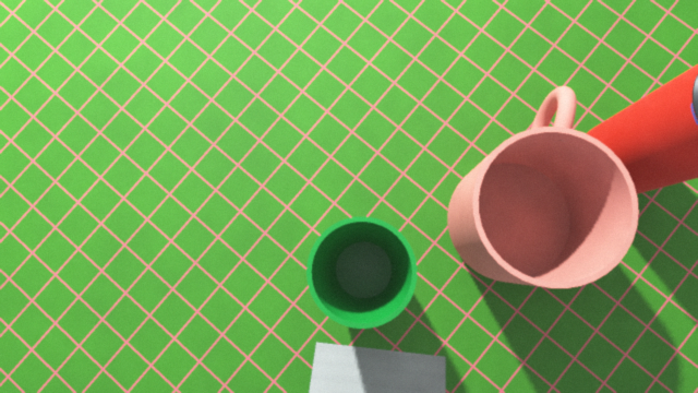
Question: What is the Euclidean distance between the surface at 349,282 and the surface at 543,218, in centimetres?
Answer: Approximately 14.0 cm

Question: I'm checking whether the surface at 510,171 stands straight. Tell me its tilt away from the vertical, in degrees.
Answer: Approximately 90 degrees

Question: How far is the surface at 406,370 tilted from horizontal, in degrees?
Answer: Approximately 26 degrees

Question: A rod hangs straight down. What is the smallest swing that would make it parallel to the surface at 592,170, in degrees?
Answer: Approximately 0 degrees

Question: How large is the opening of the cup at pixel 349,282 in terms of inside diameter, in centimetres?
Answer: Approximately 5.2 cm

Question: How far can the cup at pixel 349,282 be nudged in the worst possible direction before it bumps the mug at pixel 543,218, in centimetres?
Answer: Approximately 3.6 cm

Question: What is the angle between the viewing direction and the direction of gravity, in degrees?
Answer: Approximately 8 degrees

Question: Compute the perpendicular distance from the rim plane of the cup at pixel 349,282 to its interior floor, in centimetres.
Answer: Approximately 8.5 cm

